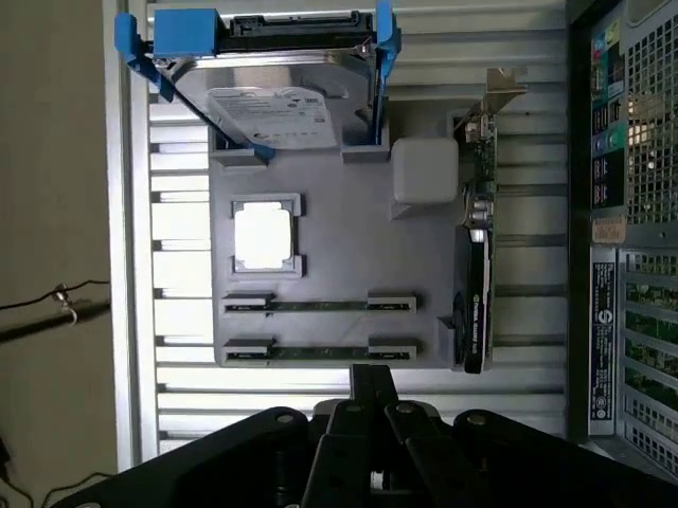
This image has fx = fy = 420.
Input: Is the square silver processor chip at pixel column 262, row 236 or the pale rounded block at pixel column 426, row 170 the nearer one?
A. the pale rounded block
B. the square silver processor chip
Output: A
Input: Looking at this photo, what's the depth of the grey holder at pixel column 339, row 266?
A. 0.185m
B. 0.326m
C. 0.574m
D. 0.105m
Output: B
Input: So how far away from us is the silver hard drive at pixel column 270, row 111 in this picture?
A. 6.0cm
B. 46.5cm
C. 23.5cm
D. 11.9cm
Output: C
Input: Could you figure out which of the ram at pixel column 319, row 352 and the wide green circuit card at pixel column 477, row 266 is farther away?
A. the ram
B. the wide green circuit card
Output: A
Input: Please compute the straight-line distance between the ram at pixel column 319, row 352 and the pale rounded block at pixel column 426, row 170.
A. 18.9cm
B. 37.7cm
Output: A
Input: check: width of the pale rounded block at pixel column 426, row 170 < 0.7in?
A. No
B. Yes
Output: A
